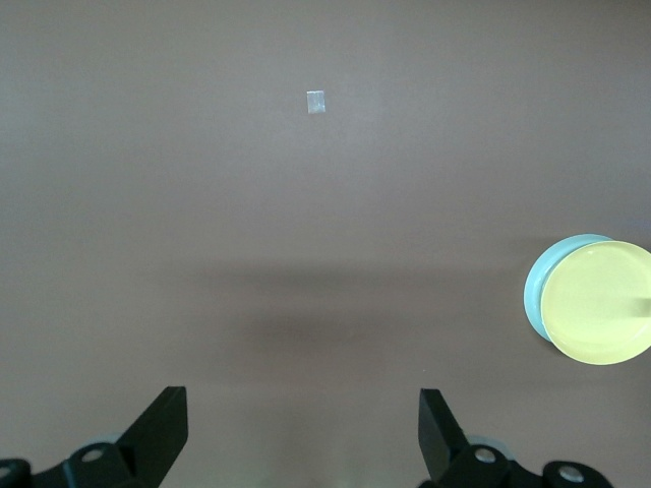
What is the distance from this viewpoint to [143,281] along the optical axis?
59.9 centimetres

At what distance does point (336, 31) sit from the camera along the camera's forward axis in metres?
0.539

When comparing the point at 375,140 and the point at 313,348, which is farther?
the point at 313,348

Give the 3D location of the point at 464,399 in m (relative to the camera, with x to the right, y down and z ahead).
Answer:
(0.218, 0.243, 0.632)

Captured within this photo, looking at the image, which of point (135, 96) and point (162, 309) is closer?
point (135, 96)

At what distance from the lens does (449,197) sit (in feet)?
1.895

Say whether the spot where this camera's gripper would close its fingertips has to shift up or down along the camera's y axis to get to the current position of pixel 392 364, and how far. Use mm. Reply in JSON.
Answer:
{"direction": "down", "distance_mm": 121}

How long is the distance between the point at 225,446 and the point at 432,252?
46.2 cm

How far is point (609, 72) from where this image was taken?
1.796ft

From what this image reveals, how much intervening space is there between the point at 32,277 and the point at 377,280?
52.9 cm

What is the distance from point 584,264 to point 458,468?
0.597 metres

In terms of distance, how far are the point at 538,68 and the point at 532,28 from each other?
53 mm

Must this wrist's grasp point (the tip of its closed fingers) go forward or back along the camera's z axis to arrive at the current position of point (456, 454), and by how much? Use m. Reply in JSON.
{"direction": "back", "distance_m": 0.054}

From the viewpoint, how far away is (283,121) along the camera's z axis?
0.559 metres

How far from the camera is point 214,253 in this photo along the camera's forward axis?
0.591 m

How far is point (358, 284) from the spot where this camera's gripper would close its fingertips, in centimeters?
43.9

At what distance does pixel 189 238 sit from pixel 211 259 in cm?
4.5

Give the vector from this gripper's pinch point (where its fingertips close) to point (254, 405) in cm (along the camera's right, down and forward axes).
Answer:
(-10.9, 19.1, 46.9)

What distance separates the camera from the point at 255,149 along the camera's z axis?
1.855 ft

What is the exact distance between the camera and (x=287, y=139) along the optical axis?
563 millimetres

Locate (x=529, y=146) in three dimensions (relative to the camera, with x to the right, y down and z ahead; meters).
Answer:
(0.289, -0.146, 0.565)

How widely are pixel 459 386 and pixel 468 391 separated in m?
0.018

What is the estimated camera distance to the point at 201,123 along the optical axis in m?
0.559

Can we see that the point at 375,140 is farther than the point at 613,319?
No

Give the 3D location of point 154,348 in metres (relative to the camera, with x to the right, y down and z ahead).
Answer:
(-0.275, 0.157, 0.618)
